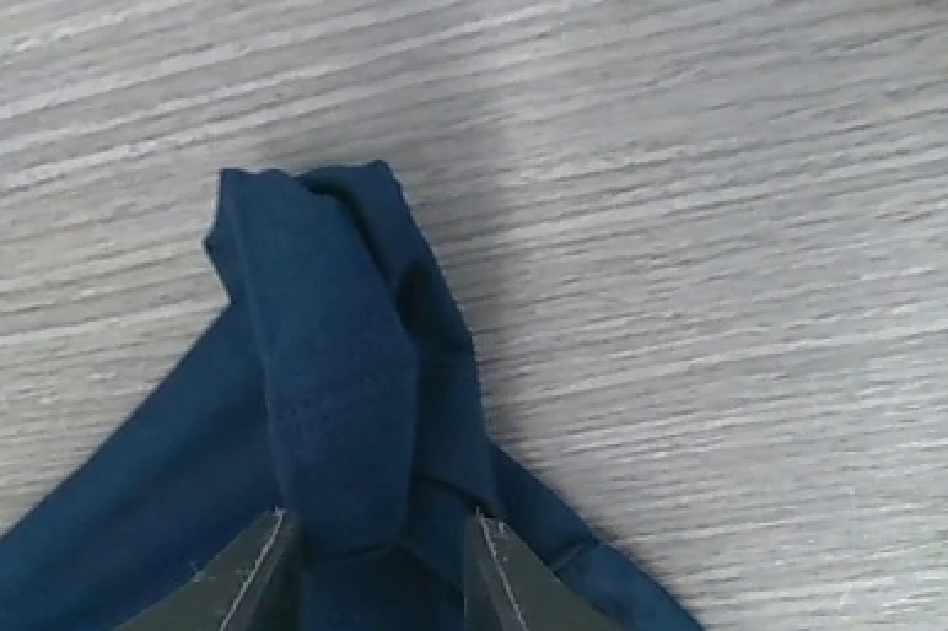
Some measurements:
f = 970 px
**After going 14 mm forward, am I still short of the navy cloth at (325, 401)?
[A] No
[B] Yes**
[B]

